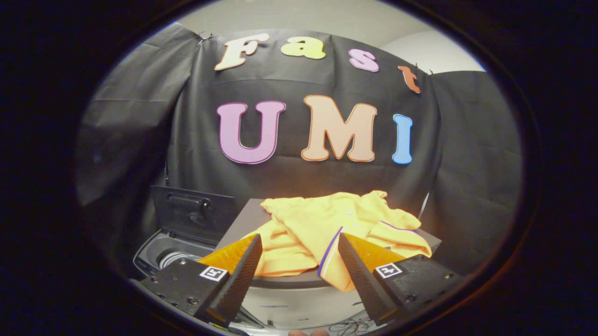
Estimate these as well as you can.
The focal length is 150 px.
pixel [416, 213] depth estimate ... 29 inches.
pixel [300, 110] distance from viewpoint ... 22 inches.
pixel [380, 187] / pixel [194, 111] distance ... 39 inches.
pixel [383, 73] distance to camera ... 23 inches.
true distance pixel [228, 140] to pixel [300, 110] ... 13 inches.
